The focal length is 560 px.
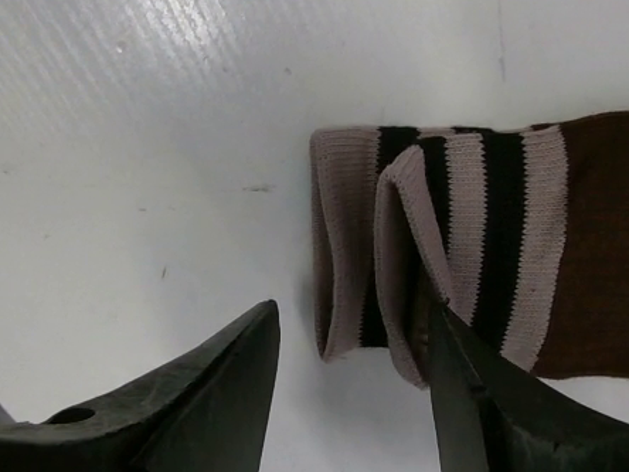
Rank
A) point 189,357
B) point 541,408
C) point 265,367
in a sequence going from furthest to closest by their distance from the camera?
1. point 265,367
2. point 189,357
3. point 541,408

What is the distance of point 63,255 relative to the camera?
0.172 metres

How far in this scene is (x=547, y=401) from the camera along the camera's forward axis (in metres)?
0.080

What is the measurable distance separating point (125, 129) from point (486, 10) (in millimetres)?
100

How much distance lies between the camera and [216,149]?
156 mm

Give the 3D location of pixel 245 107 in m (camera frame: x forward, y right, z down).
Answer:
(0.151, -0.018, -0.034)

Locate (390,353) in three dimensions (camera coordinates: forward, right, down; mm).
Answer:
(166, 23, 36)

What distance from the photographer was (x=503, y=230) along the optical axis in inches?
5.92

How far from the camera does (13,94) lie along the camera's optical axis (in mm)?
156

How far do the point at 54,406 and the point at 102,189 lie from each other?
0.263 ft

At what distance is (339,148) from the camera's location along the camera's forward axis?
0.148m

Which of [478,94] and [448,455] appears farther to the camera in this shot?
[478,94]

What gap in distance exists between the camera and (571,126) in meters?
0.143

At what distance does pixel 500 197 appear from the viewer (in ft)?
0.485

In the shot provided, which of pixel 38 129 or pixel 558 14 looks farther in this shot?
pixel 38 129

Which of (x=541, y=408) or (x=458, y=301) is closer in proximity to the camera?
(x=541, y=408)

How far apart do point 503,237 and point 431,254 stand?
23 millimetres

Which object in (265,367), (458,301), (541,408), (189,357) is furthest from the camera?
(458,301)

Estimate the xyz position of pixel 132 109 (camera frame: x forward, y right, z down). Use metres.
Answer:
(0.155, -0.048, -0.034)

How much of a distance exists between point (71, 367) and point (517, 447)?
0.534 ft

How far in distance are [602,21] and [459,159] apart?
0.050 metres

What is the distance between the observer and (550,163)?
0.145 m

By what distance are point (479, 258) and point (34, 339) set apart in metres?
0.140
